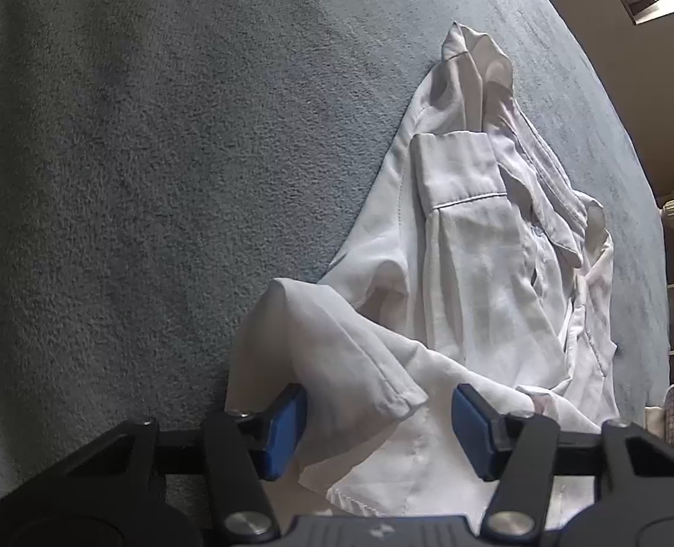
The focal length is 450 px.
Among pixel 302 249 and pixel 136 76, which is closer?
pixel 136 76

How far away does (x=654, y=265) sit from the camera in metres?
0.756

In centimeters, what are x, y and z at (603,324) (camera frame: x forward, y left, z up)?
(42.2, -28.8, -5.5)

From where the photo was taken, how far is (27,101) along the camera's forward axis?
0.413 ft

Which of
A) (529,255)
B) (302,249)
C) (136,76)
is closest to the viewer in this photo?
(136,76)

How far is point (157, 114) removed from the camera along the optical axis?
0.529ft

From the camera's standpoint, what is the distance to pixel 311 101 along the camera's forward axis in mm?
216

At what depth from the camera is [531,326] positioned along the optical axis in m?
0.300

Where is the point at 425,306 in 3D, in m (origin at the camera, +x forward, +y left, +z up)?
(0.233, -0.047, -0.018)

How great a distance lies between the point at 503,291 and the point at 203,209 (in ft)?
0.672

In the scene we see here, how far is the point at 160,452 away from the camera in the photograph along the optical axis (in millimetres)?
85

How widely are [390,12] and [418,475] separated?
30.2cm

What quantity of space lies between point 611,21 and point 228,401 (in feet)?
5.632

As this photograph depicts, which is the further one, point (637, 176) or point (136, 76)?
point (637, 176)

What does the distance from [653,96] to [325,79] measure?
5.639 feet

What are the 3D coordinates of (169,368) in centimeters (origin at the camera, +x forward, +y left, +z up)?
(14.9, 6.0, -3.3)

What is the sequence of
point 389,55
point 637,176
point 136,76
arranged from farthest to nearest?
point 637,176
point 389,55
point 136,76

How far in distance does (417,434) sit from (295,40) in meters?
0.215

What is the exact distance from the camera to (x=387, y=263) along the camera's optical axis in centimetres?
20.0

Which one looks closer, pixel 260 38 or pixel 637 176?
pixel 260 38

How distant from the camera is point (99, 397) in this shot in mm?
130

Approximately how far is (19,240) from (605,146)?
800 mm

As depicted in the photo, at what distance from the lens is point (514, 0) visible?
513 millimetres
